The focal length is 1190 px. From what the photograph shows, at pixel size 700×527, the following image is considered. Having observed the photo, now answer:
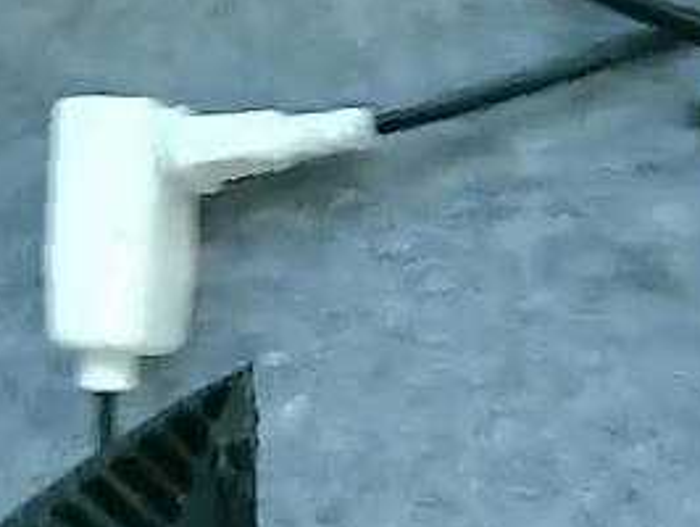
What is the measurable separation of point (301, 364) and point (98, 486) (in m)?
0.137

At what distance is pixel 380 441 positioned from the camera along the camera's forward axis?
24.4 cm

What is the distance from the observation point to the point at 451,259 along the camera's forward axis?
0.240 m

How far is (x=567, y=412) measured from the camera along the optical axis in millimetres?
237

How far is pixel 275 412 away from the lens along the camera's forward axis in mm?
248

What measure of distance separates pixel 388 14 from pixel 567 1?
3.5 cm

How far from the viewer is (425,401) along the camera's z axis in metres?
0.242

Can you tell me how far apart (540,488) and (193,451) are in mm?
135

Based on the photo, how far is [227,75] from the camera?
247mm

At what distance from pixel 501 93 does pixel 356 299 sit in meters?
0.051

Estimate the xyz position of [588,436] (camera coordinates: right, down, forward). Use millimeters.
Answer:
(47, 34, 237)

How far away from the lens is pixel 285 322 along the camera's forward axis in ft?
0.811

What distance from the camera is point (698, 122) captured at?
231mm

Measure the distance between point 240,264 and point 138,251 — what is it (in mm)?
31

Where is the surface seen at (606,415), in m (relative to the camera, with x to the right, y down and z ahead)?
(0.050, 0.030, 0.236)

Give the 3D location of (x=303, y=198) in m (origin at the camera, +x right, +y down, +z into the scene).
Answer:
(-0.010, -0.013, 0.245)

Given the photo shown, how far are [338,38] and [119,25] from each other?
0.047m

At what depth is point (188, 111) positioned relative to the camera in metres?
0.249
